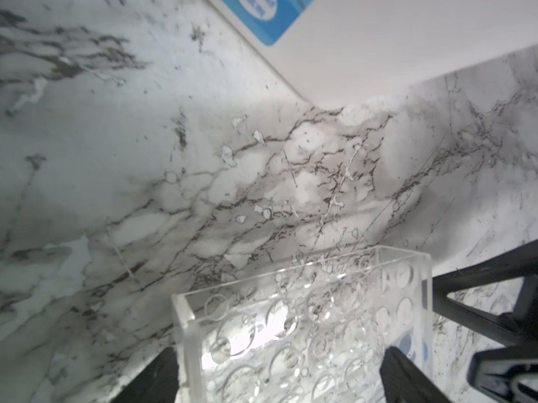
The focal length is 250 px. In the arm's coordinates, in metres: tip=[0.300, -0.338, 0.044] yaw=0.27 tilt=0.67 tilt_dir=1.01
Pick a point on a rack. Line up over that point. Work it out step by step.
Rack: at (298, 318)
Where the gripper would land: (240, 327)
Gap right in the picture ~ 0.034 m
Gap up in the picture ~ -0.003 m
Picture right, in the arm's axes = (cos(yaw), sin(yaw)) = (cos(0.27), sin(0.27)) = (0.964, 0.267)
Picture up, in the arm's axes = (-sin(yaw), cos(yaw)) = (-0.267, 0.964)
Move = gap right * picture right + gap up * picture up = 0.034 * (0.964, 0.267) + (-0.003) * (-0.267, 0.964) = (0.034, 0.006) m
Goal = tip + move = (0.300, -0.338) + (0.034, 0.006) = (0.334, -0.332) m
Distance to move = sqrt(0.034**2 + 0.006**2) = 0.035 m
Lined up already (within 0.02 m)? 0.035 >= 0.02, so no
